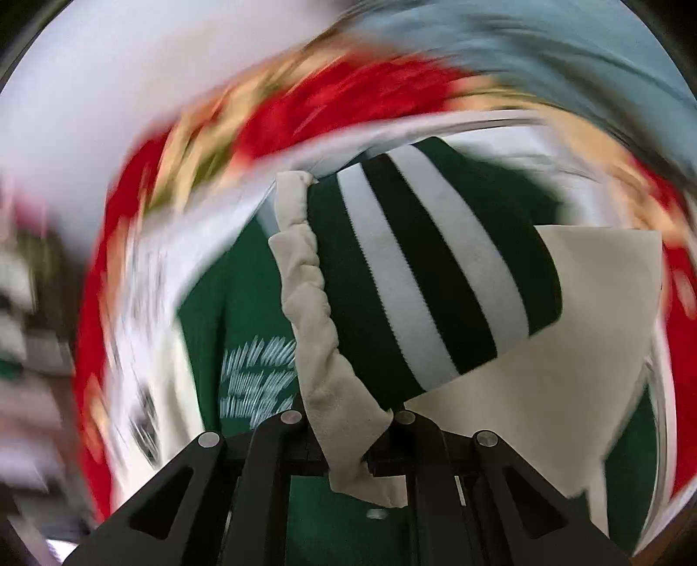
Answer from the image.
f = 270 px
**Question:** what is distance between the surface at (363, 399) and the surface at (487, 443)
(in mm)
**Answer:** 40 mm

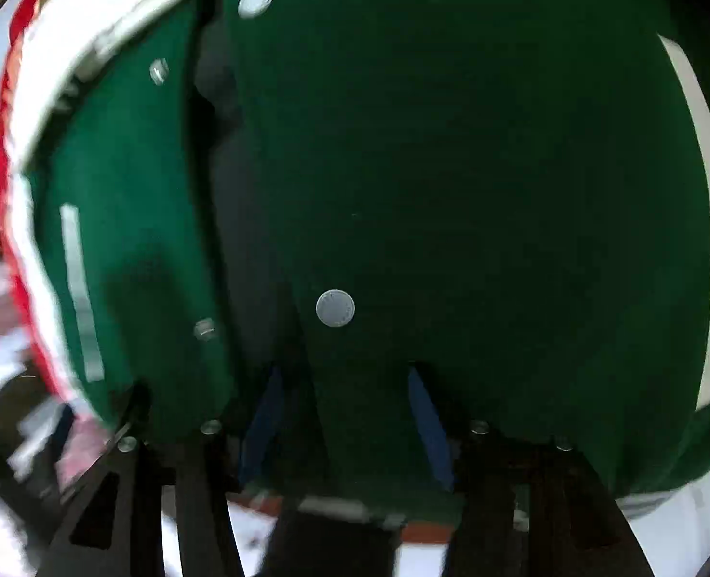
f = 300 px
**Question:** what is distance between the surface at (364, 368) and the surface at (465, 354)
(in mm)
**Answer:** 38 mm

